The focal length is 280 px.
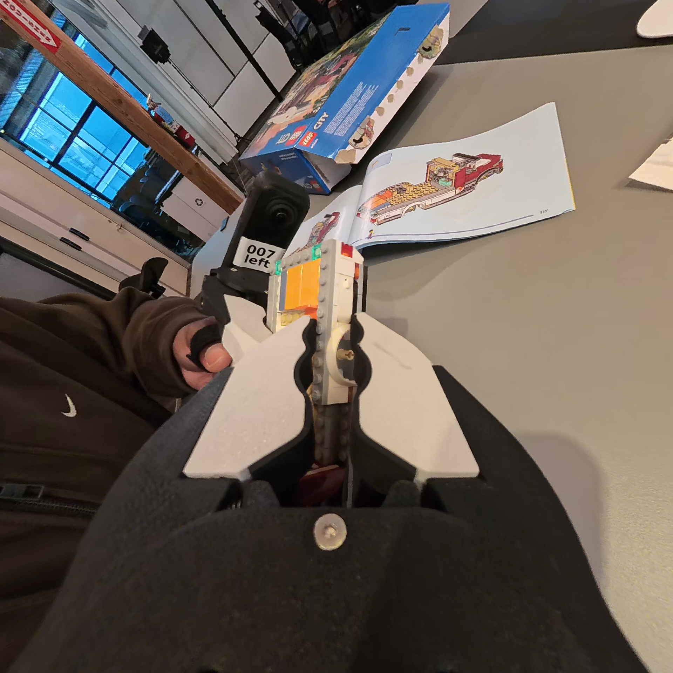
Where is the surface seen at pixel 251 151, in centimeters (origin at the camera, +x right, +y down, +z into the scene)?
(-15.3, -33.2, 50.7)

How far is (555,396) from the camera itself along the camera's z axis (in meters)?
0.14

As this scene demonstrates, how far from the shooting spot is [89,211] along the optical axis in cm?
316.5

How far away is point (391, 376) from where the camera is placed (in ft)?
0.29

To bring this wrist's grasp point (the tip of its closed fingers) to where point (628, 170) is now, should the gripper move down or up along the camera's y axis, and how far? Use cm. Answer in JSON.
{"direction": "up", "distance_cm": 9.4}

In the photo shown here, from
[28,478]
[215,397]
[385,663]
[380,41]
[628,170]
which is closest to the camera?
[385,663]

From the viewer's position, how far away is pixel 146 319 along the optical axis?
12.40 inches

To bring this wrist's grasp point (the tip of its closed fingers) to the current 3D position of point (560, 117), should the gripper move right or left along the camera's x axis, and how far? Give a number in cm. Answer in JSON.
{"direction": "right", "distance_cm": 17.8}

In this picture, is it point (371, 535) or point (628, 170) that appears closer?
point (371, 535)

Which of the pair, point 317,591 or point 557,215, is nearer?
point 317,591

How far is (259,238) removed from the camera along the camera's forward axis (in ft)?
0.78

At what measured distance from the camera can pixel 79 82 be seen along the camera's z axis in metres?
1.97

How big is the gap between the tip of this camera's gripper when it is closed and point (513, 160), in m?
0.21

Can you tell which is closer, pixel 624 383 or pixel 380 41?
pixel 624 383

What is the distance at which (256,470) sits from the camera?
0.211ft

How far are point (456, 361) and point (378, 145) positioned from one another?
0.34 meters

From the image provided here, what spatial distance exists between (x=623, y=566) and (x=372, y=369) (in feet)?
0.41

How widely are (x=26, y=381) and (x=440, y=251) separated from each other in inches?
14.72

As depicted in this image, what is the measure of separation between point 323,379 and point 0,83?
5.67m

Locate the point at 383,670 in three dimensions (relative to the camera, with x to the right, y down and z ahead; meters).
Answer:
(0.006, 0.043, 0.036)

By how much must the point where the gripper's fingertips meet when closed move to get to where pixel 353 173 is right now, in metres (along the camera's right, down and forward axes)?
(0.025, -0.220, 0.251)

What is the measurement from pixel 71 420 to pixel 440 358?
0.33 meters

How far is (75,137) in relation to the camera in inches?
148.79

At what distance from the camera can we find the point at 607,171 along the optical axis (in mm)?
181

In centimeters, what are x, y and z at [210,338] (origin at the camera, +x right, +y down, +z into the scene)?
(-8.5, 0.2, 19.1)

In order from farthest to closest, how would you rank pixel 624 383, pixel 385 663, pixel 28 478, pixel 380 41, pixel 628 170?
pixel 380 41 → pixel 28 478 → pixel 628 170 → pixel 624 383 → pixel 385 663

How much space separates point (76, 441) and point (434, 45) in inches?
21.81
